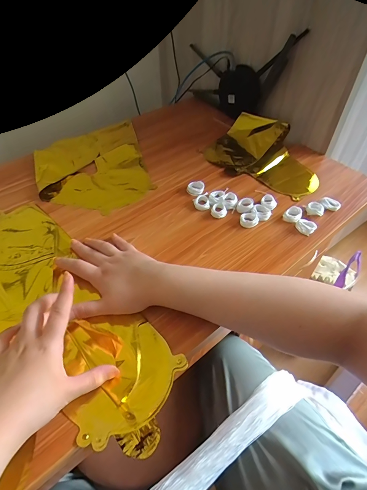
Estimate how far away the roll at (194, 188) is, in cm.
54.0
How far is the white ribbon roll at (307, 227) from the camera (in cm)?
46.9
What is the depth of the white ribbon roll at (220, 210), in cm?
50.1
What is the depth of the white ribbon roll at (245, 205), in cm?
50.7
